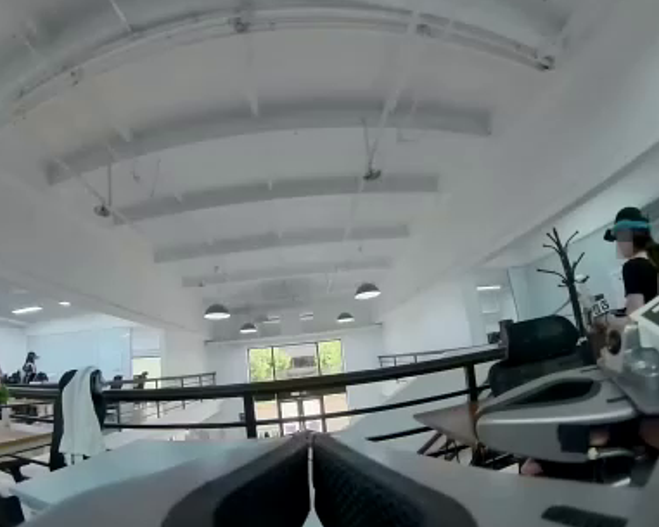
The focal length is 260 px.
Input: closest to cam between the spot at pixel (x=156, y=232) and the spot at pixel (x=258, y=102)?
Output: The spot at pixel (x=258, y=102) sits closer.
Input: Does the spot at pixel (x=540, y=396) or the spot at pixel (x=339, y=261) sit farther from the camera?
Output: The spot at pixel (x=339, y=261), by depth.
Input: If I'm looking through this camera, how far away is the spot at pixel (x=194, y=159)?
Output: Roughly 3.17 metres from the viewpoint.
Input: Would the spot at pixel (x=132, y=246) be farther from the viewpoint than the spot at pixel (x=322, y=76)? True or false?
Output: true
